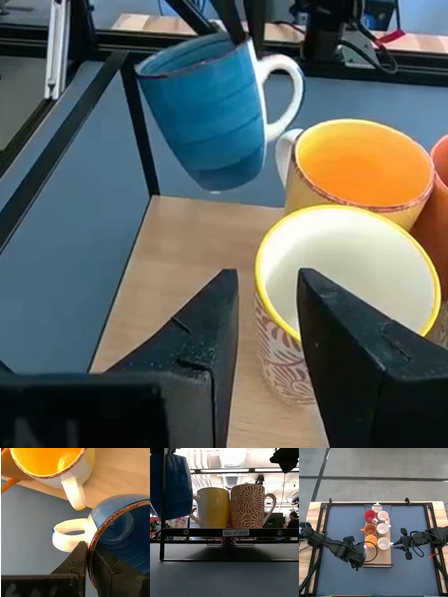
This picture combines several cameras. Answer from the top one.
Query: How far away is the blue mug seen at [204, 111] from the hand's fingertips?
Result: 0.191m
